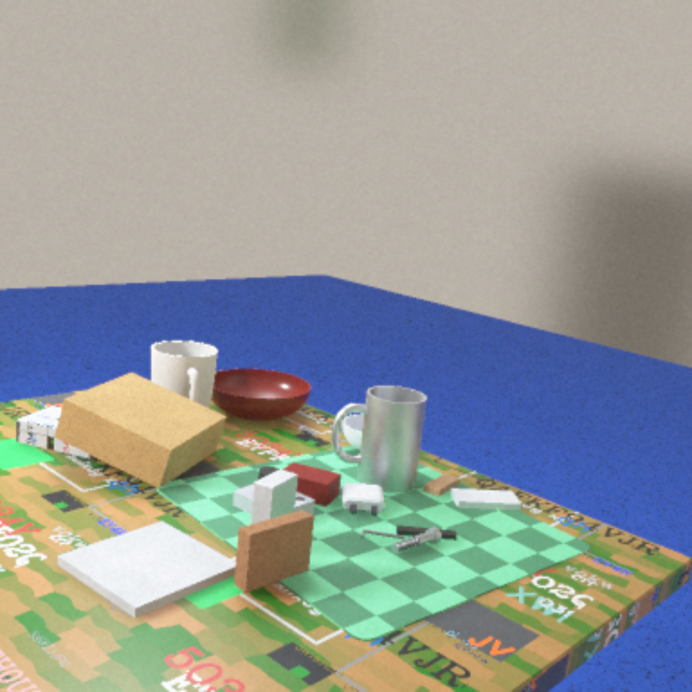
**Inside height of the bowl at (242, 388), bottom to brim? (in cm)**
3.7

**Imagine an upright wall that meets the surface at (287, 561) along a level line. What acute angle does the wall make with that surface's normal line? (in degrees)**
90

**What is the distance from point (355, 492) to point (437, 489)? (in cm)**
10.4

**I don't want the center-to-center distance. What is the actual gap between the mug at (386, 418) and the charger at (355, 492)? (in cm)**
1.5

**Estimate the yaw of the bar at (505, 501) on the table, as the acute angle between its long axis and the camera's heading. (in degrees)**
82

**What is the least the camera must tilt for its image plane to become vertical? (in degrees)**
13

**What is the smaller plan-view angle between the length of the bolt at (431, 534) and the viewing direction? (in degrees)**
48

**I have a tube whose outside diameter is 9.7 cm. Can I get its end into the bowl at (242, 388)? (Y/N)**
Y.

